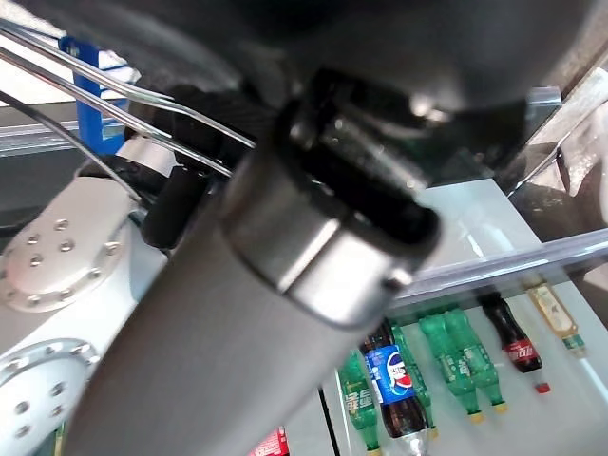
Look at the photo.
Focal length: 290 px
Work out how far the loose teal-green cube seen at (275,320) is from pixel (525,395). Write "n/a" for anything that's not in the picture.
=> n/a
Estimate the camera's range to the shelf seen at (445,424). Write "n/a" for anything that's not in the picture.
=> 604 millimeters
